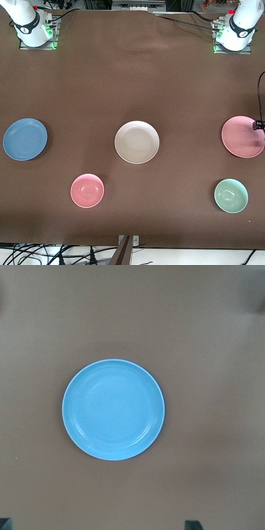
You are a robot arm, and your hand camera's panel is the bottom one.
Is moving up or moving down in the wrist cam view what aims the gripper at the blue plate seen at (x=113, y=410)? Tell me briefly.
It has to go up to point at the blue plate seen at (x=113, y=410).
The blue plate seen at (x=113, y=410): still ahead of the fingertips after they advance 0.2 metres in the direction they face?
Yes.
